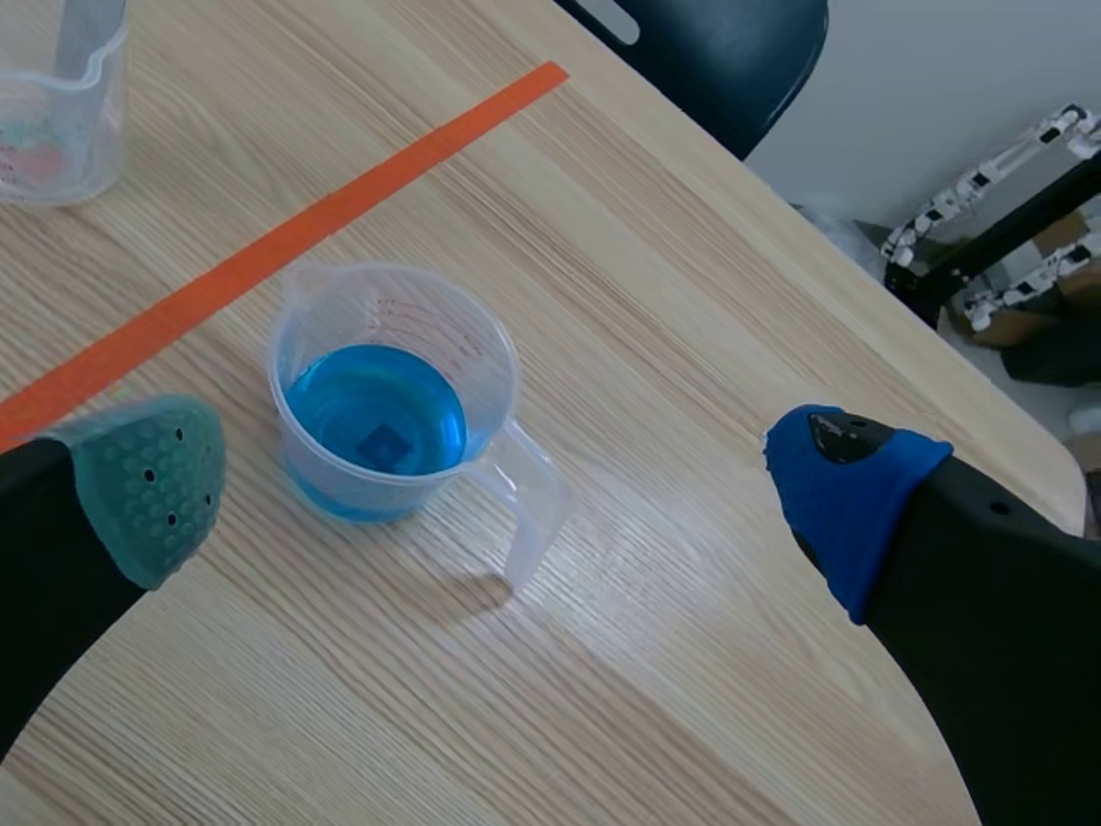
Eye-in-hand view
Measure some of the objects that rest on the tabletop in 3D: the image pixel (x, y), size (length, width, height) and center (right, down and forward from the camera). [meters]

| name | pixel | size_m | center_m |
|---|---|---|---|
| clear plastic measuring cup | [329, 308] | [0.131, 0.089, 0.085] | [-0.056, 0.007, 0.292] |

